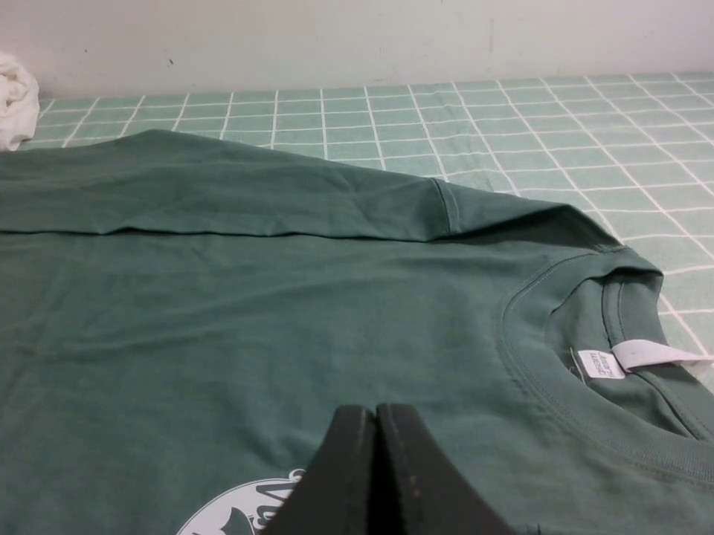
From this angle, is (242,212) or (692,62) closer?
(242,212)

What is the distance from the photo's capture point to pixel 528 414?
327mm

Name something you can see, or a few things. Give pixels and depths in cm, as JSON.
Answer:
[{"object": "collar", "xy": [576, 416], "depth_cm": 32.5}, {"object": "logo", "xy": [243, 505], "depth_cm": 28.8}]

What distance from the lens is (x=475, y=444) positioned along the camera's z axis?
1.024ft

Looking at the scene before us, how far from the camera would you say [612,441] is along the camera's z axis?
1.021 ft

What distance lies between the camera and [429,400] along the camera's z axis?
1.108ft

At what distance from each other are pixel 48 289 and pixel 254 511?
0.226 m

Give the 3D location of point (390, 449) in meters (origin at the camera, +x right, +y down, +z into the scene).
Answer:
(0.005, 0.026, 0.096)

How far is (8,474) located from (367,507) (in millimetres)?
279

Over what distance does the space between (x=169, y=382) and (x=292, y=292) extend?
98 mm

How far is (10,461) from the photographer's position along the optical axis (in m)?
0.312

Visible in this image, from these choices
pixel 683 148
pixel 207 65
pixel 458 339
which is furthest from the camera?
pixel 207 65

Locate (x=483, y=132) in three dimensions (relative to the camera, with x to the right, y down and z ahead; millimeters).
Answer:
(116, -124, 625)

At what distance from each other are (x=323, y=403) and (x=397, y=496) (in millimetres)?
255

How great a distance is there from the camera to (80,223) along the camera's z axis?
49.3 centimetres

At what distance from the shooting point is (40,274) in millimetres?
439

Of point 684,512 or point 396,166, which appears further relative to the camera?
point 396,166

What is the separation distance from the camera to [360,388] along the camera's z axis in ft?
1.136
